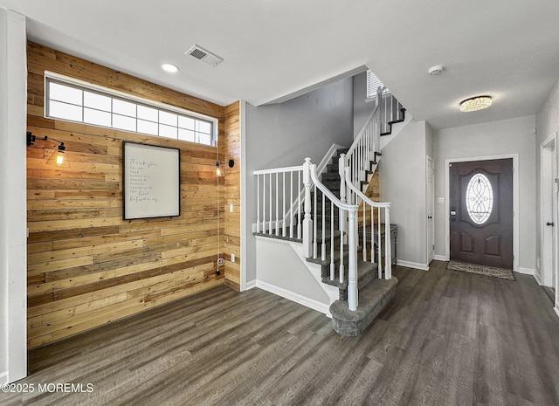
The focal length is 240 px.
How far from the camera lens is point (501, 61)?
2.45 metres

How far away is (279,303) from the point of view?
309 centimetres

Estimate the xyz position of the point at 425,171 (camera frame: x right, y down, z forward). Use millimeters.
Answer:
(2682, -576, 4410)

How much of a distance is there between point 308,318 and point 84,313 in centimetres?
235

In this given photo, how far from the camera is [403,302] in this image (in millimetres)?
3064

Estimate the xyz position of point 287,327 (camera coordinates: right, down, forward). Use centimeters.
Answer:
(9, 131, 252)

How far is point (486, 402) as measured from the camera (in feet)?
5.20

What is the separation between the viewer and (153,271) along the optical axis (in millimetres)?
2969

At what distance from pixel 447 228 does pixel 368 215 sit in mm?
1526

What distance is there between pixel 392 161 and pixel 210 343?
14.6 ft

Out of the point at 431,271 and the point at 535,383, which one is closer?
the point at 535,383

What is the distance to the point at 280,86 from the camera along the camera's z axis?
3.08 metres

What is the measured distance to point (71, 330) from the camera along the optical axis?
7.85 feet

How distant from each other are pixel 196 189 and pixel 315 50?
2.25 m

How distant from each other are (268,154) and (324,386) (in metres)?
3.05

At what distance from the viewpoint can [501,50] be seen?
2.26m

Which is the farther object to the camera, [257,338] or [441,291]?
[441,291]

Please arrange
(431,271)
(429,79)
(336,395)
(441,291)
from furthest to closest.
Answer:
(431,271)
(441,291)
(429,79)
(336,395)

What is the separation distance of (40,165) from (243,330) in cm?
247

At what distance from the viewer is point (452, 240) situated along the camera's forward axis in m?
4.80

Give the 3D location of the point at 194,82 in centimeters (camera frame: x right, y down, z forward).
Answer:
(-105, -149, 297)

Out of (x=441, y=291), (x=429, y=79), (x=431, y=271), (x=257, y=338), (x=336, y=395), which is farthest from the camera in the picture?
(x=431, y=271)

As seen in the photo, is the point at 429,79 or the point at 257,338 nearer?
the point at 257,338
